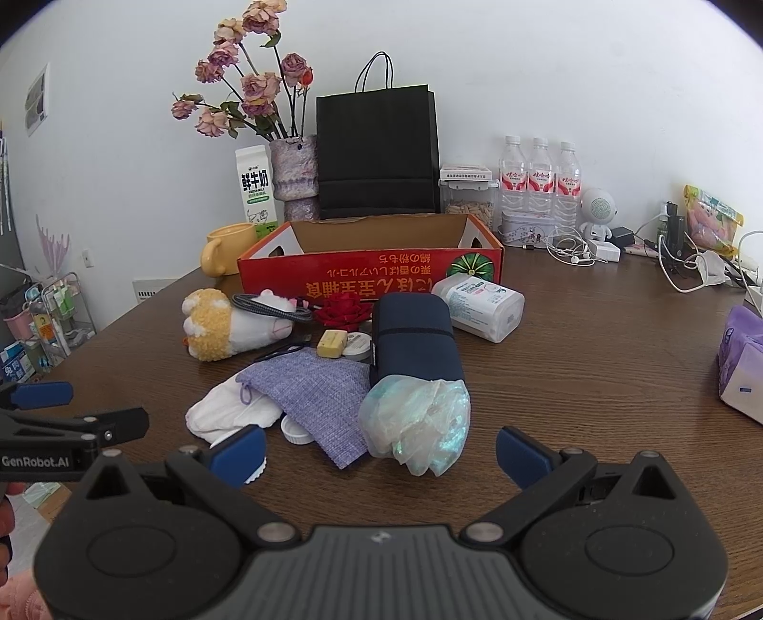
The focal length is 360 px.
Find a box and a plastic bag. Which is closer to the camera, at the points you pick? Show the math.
Box: at (372, 257), depth ~ 40.2 cm
Plastic bag: at (414, 420), depth ~ 19.2 cm
Comparison: 19.2 < 40.2
Closer to the camera: plastic bag
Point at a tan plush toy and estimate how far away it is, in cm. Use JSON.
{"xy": [218, 330], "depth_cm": 32.2}
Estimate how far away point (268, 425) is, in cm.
25.6
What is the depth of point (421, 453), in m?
0.194
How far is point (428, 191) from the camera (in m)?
0.664
